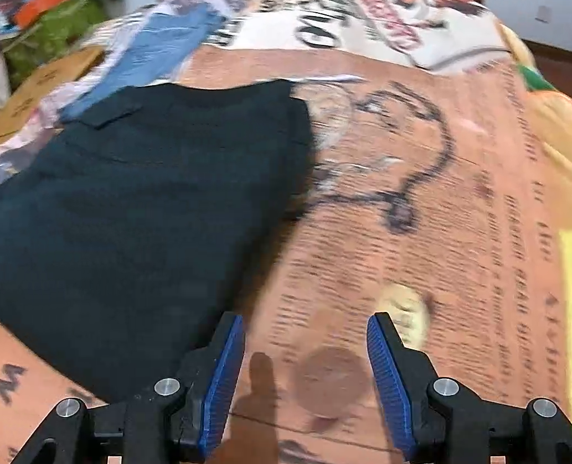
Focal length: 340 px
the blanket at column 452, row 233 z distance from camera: 0.215 m
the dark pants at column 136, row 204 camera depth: 0.188 m
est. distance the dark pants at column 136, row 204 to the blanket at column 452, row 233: 0.206 m
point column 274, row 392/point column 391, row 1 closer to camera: Point column 274, row 392
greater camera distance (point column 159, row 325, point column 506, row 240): Point column 506, row 240
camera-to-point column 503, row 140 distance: 0.272 m
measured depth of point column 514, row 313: 0.186 m
